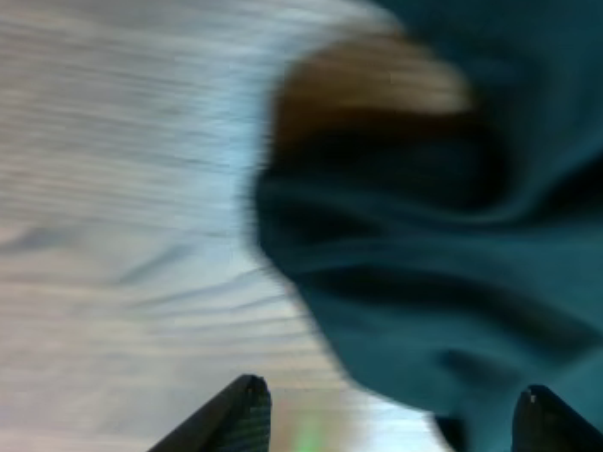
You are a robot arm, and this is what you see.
Question: Please report the distance between the lens and the spot at pixel (x=295, y=31). Give it in centimeters.
Answer: 12.3

Question: Quick one: depth of the spot at pixel (x=129, y=23) in centimeters?
Answer: 12.7

Question: How far back from the spot at pixel (x=310, y=23) is the spot at pixel (x=184, y=259) along the optical axis in centimeters?
Answer: 5.4

Question: Which is farther away in this picture, the spot at pixel (x=509, y=317) or the spot at pixel (x=468, y=103)?
Answer: spot at pixel (x=509, y=317)

Question: Tell me if the spot at pixel (x=364, y=113) is nearer to the camera than 20 cm. (Y/N)
Answer: Y

Question: Distance from the spot at pixel (x=509, y=317) to the spot at pixel (x=364, y=113) in centimeters?
Answer: 8.5

